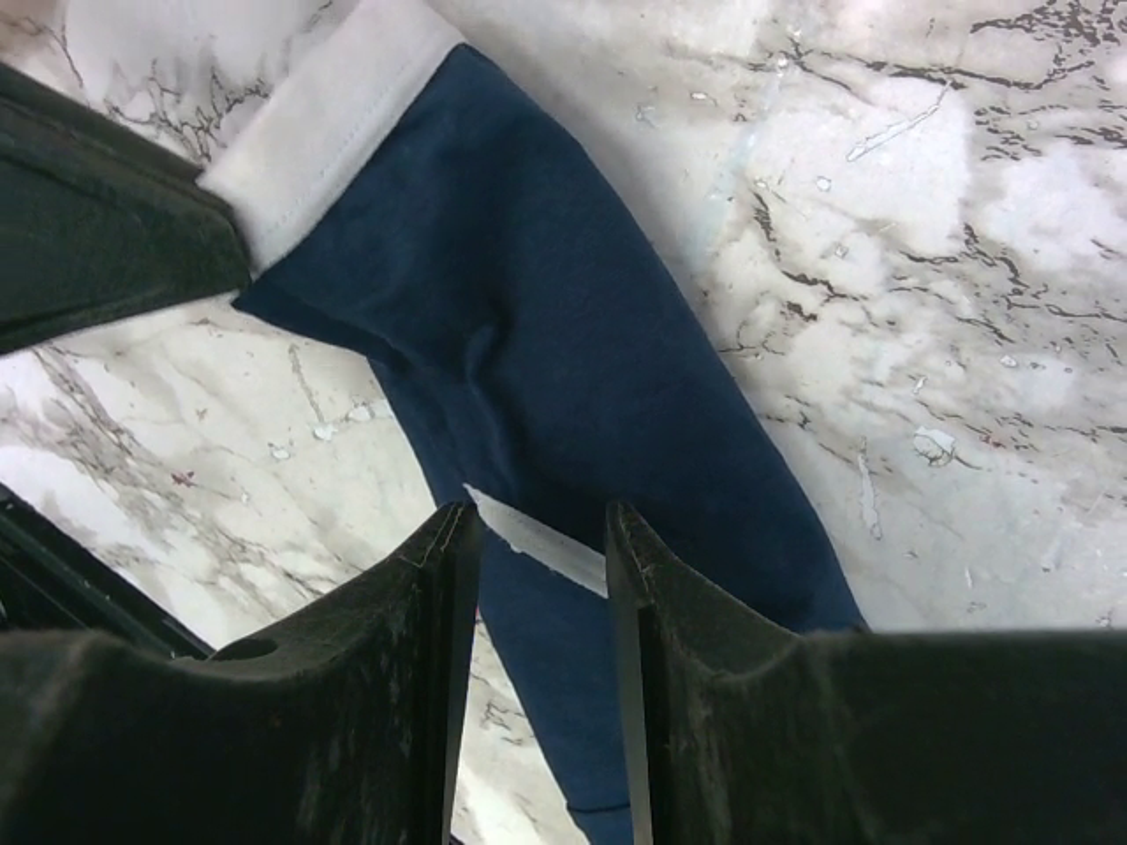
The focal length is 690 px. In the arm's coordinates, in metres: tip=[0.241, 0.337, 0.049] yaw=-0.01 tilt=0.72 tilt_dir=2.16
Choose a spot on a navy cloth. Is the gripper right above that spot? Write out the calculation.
Navy cloth: pixel (550, 370)
Spot straight below the gripper: (571, 495)
Error right in the image ≈ -0.004 m
Error up in the image ≈ 0.029 m
Image right, in the arm's axes = (cos(yaw), sin(yaw)) = (cos(-0.01), sin(-0.01)) = (1.000, -0.010)
Image up, in the arm's axes = (-sin(yaw), cos(yaw)) = (0.010, 1.000)
Move = error right · image right + error up · image up = -0.004 · (1.000, -0.010) + 0.029 · (0.010, 1.000) = (-0.004, 0.029) m
Target = tip + move = (0.241, 0.337) + (-0.004, 0.029) = (0.237, 0.366) m
Distance to move = √((-0.004)² + 0.029²) = 0.029 m
Lined up (within 0.02 m)? 0.029 ≥ 0.02, so no
